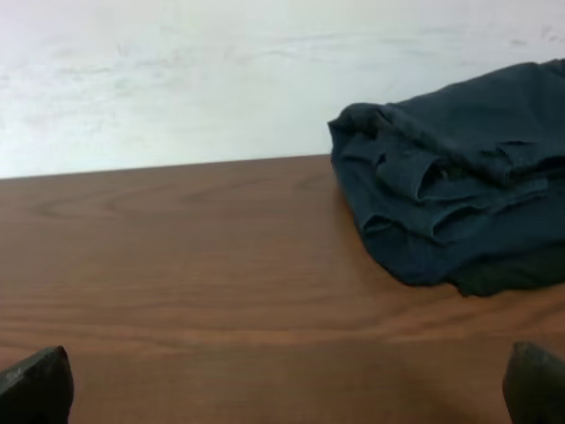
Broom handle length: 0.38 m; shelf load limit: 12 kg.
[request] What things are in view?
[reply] Dark cloth, brown wooden surface, white wall, black gripper tips
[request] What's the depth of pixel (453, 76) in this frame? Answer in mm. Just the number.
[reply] 561
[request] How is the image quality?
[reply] Slightly soft, with fairly dim lighting
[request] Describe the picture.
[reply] A crumpled dark blue-green cloth lies on a brown wood-grain surface in front of a white wall, with black gripper tips at the lower corners.
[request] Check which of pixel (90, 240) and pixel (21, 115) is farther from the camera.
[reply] pixel (21, 115)
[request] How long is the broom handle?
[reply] The broom handle is 0.38 m long.
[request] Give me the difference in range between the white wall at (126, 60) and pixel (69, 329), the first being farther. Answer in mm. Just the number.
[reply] 205
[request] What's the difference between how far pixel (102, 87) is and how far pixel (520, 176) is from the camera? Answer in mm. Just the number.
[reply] 255
